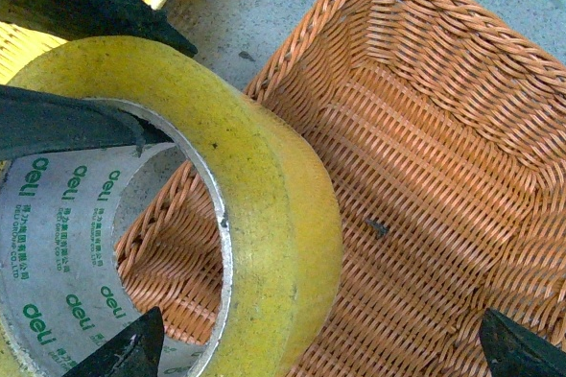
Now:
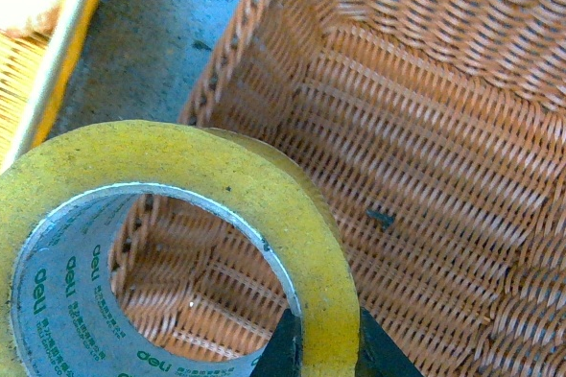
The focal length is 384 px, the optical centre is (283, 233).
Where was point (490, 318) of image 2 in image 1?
[456, 329]
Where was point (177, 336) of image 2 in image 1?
[181, 302]
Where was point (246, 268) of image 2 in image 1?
hidden
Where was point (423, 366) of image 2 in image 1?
[394, 362]
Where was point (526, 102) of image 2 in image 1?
[506, 154]
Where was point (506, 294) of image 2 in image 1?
[471, 309]
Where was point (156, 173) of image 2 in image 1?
moved
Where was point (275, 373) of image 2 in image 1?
on the gripper
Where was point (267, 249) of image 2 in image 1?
moved
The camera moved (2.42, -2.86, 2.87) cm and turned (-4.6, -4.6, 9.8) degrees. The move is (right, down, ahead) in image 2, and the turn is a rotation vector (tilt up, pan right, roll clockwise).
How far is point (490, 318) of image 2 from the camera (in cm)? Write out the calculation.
In image 1: (456, 329)
Lens distortion: small
Without the rotation = (456, 329) rotated by (4.6, 4.6, -9.8) degrees = (504, 266)
Shift in y = 266 - 318 = -52 px
Pixels from centre = 266 - 233 = 33 px
Depth = (focal length × move down - pixels from centre × move ahead) / shift = (384 × (-2.86) - 33 × 2.87) / (-52) = (-1098.24 - 94.71) / (-52) = -1192.95 / (-52) = 22.9 cm
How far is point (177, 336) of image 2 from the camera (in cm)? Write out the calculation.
In image 1: (181, 302)
Lens distortion: small
Without the rotation = (181, 302) rotated by (4.6, 4.6, -9.8) degrees = (224, 283)
Shift in y = 283 - 336 = -53 px
Pixels from centre = 283 - 233 = 50 px
Depth = (focal length × move down - pixels from centre × move ahead) / shift = (384 × (-2.86) - 50 × 2.87) / (-53) = (-1098.24 - 143.5) / (-53) = -1241.74 / (-53) = 23.4 cm
